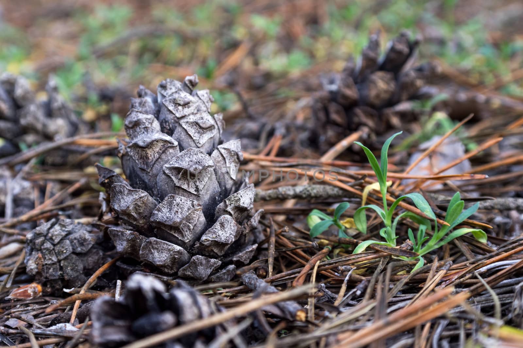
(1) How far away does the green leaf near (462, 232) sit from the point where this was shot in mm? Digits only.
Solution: 144
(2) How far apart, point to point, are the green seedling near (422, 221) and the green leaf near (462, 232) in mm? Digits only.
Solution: 13
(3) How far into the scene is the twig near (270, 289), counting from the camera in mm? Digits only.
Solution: 133
